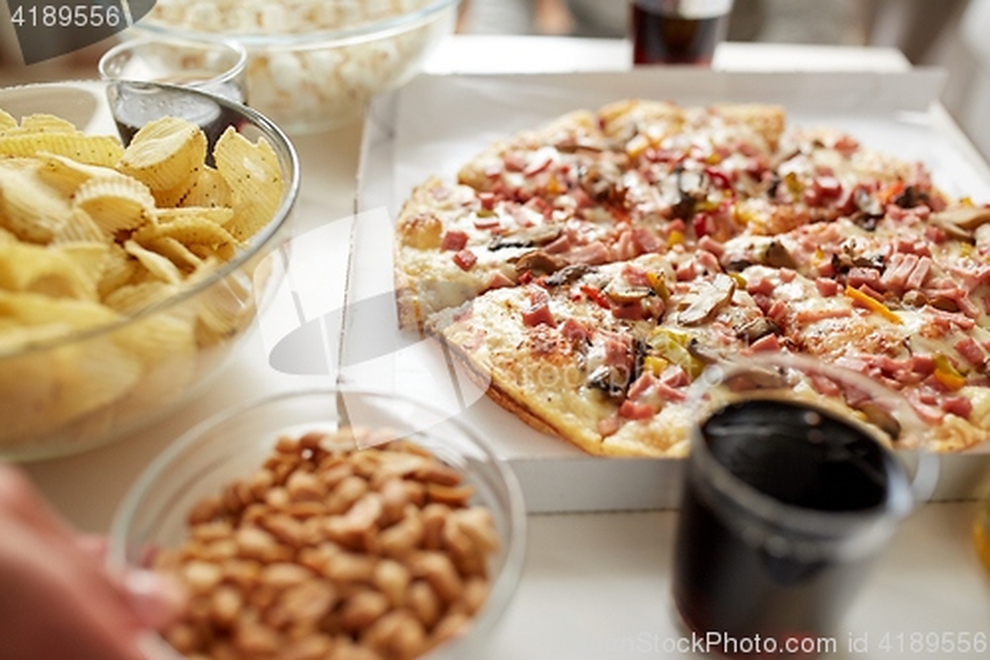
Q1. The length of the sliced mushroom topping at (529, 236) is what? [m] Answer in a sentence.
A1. Lengthwise, the sliced mushroom topping at (529, 236) comes in at around 0.038 m.

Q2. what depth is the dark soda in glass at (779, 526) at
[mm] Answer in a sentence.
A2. Measured from the camera, the dark soda in glass at (779, 526) is 341 mm away.

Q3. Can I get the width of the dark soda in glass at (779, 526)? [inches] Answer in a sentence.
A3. The estimated width of the dark soda in glass at (779, 526) is 2.6 in.

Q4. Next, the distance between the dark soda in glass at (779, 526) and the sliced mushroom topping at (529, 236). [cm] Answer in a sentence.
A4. The real-world distance between the dark soda in glass at (779, 526) and the sliced mushroom topping at (529, 236) is approximately 24.7 cm.

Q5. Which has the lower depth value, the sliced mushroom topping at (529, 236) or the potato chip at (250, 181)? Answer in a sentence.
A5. The sliced mushroom topping at (529, 236) and the potato chip at (250, 181) differ in depth, and the closer of them is the potato chip.

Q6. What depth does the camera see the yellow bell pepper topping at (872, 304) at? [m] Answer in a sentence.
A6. In camera coordinates, the yellow bell pepper topping at (872, 304) has a depth of 0.506 m.

